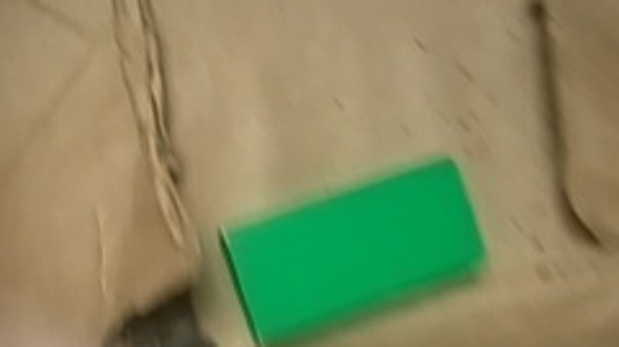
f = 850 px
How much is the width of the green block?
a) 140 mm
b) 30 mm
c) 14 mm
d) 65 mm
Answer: b
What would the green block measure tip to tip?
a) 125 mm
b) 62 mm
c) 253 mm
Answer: b
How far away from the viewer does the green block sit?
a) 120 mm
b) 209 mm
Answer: b
